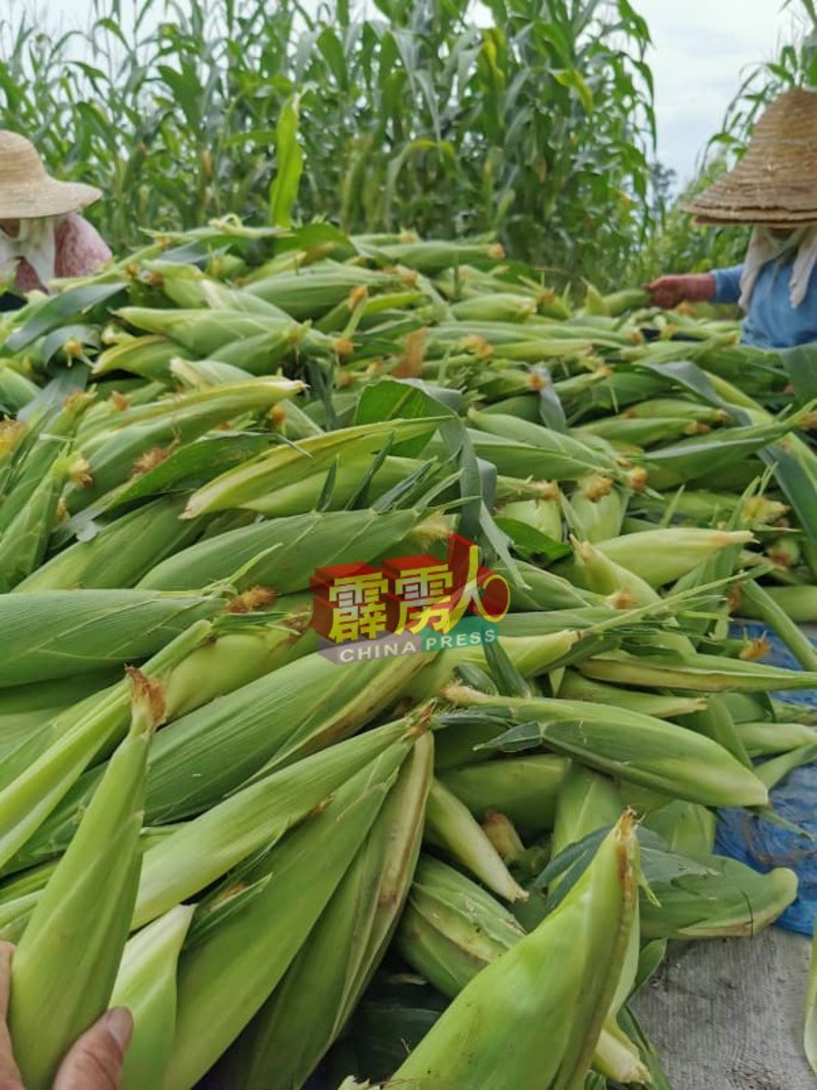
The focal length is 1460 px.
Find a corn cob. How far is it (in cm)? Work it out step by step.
Location: (245, 736)
Opposite edges: (29, 846), (421, 658)
Apparent span = sqrt((421 - 29)^2 + (846 - 658)^2) = 435 px
True span ≈ 26.0 cm
Distance = focal length * true span / apparent span = 1460 * 26.0 / 435 = 87.3 cm
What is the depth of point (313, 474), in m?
0.995
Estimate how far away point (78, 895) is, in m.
0.748
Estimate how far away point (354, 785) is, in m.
0.853
